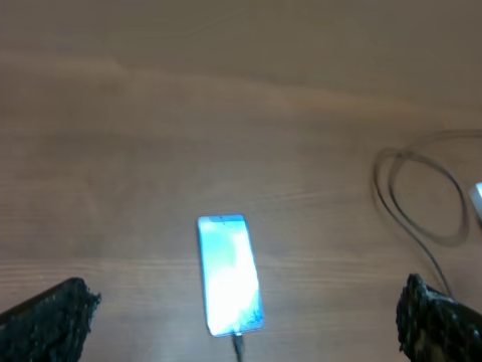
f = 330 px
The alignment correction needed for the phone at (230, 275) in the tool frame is 2.8 cm left and 24.8 cm down.
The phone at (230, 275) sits 46.0 cm from the camera.
